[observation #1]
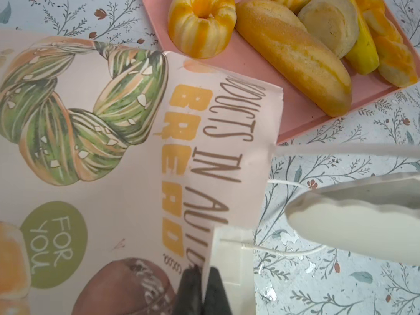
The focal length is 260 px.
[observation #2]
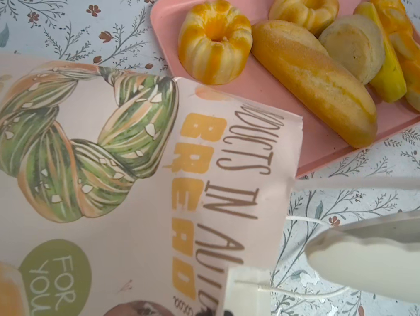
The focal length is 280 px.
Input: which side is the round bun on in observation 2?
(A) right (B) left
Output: A
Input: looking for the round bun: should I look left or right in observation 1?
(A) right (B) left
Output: A
